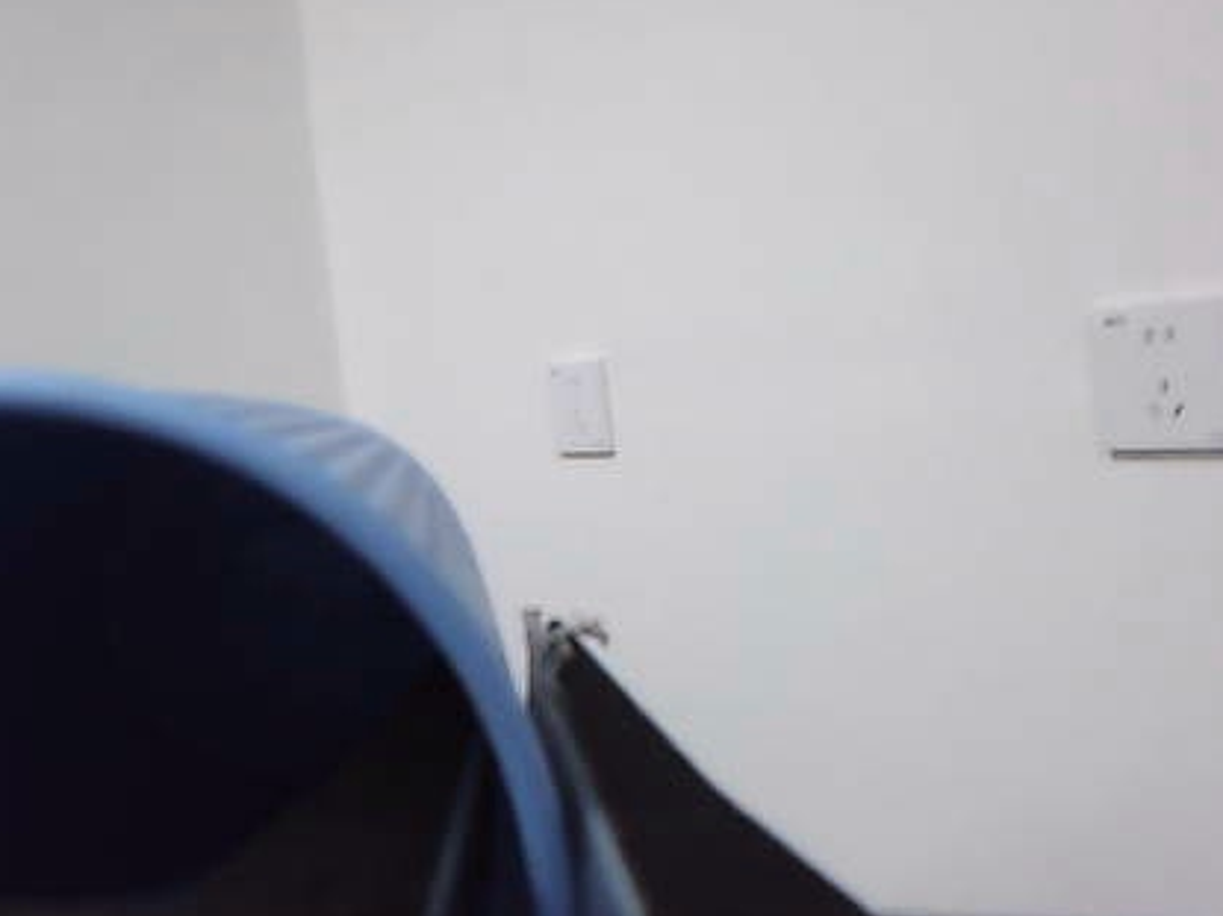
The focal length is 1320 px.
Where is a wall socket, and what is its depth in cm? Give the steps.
Position in the image: (1168, 357)
Edge pixels: (1161, 301), (1178, 453)
Span in pixels = sqrt((1178 - 1161)^2 + (453 - 301)^2) = 153 px
True span: about 8.7 cm
Distance = focal length * true span / span in pixels = 1320 * 8.7 / 153 = 75.1 cm
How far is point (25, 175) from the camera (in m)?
1.197
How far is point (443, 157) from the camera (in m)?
1.221
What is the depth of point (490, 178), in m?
1.178
